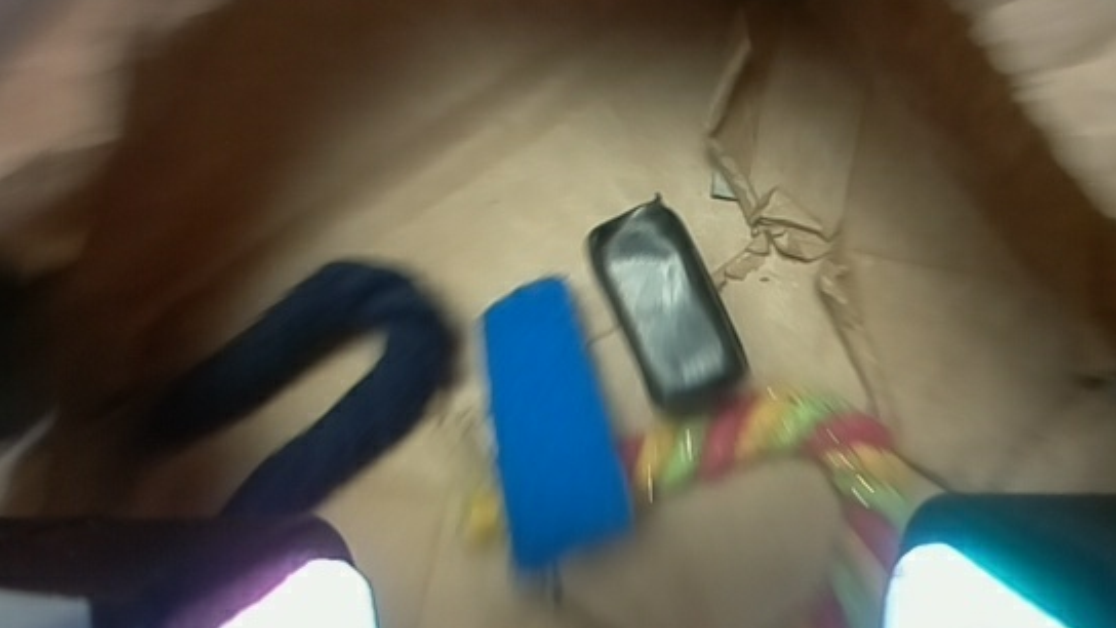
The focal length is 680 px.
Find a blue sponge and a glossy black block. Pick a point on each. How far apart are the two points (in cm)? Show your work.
Blue sponge: pixel (554, 417), depth ≈ 16.1 cm
Glossy black block: pixel (669, 298), depth ≈ 15.6 cm
Gap in the image plane ≈ 3.9 cm
Depth gap = 16.1 − 15.6 = 0.5 cm
Distance = √(gap in the image plane² + depth gap²) = √(3.9² + 0.5²) = 3.9 cm
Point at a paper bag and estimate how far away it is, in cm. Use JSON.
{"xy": [963, 9], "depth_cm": 9.6}
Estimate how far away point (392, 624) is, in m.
0.184
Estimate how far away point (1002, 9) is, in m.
0.093
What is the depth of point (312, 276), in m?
0.177
